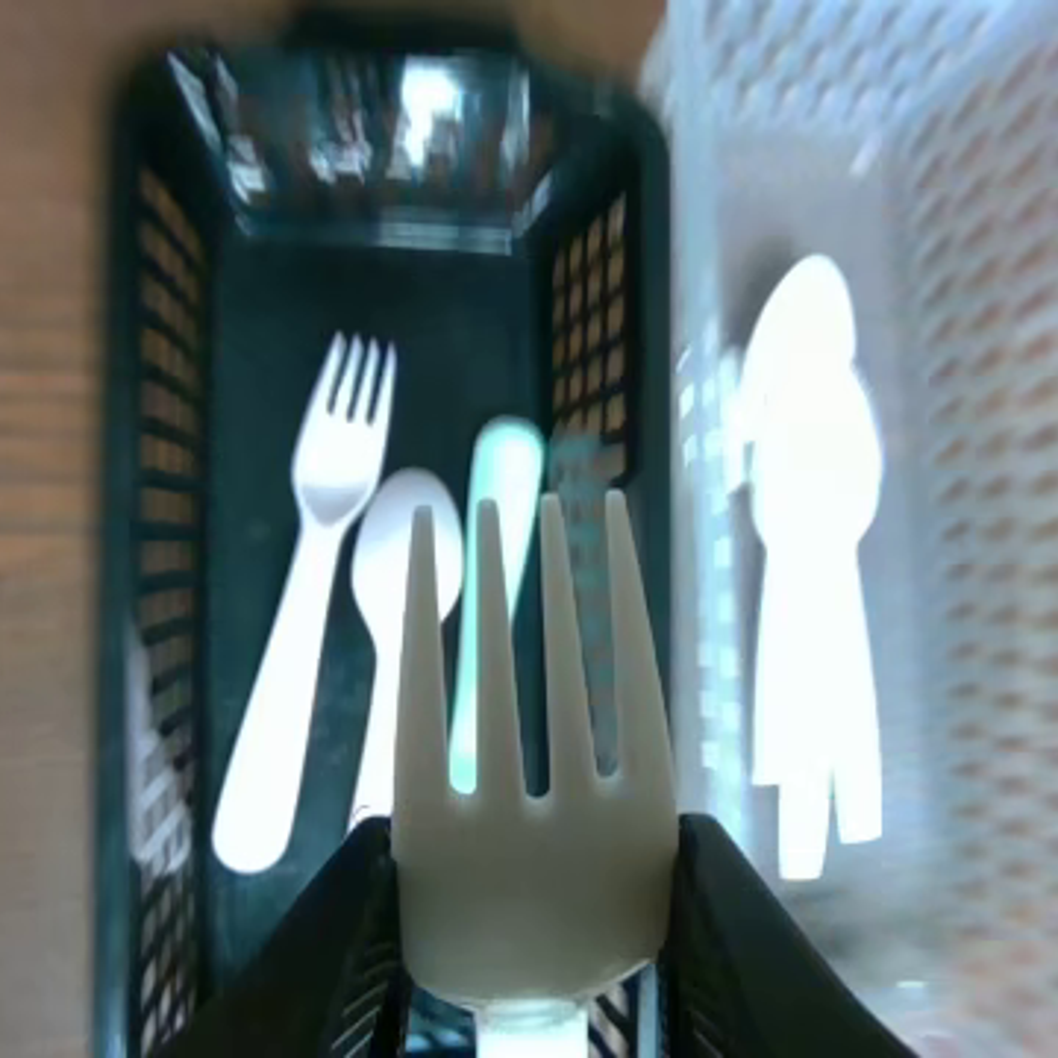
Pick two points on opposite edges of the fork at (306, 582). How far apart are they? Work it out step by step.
True size: about 16.1 cm
Edges: (235, 871), (366, 343)
Apparent size = sqrt((366 - 235)^2 + (871 - 343)^2) = 544 px
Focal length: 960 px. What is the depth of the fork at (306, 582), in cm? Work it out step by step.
Distance from the camera = focal length * true size / apparent size = 960 * 16.1 / 544 = 28.4 cm
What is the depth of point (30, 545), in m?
0.277
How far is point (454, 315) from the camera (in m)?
0.299
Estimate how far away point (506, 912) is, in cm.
8.8
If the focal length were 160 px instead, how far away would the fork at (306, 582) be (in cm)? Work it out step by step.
Distance from the camera = focal length * true size / apparent size = 160 * 16.1 / 544 = 4.7 cm
